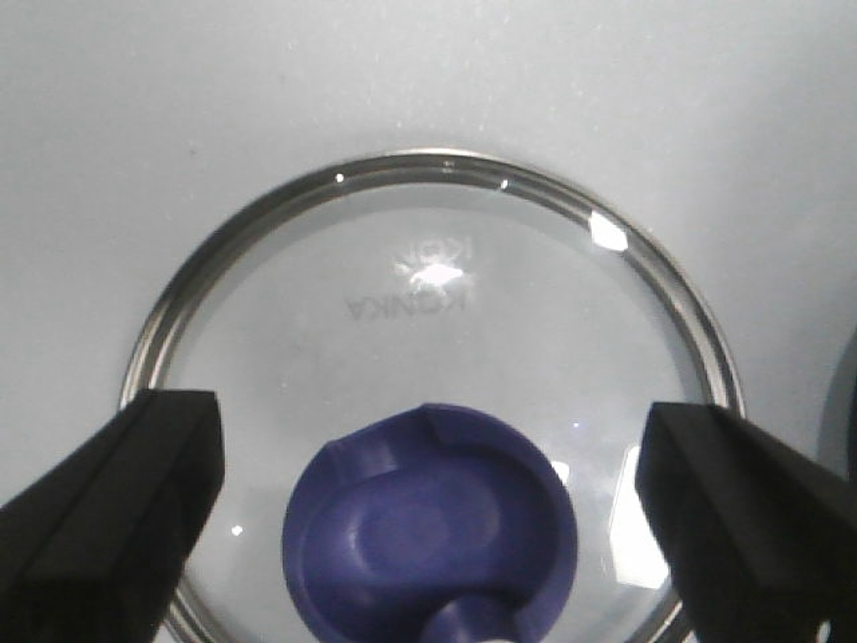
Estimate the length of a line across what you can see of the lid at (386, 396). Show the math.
Physical span ≈ 17.7 cm
Edge pixels: (123, 396), (739, 396)
Span in the image = 739 - 123 = 616 px
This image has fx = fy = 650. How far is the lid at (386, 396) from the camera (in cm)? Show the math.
Distance = focal length · physical span / span in the image = 650 · 17.7 / 616 = 18.7 cm
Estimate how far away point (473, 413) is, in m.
0.136
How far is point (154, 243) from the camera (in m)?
0.191
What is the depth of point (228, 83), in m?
0.186
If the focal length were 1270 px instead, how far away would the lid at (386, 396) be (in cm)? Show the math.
Distance = focal length · physical span / span in the image = 1270 · 17.7 / 616 = 36.5 cm
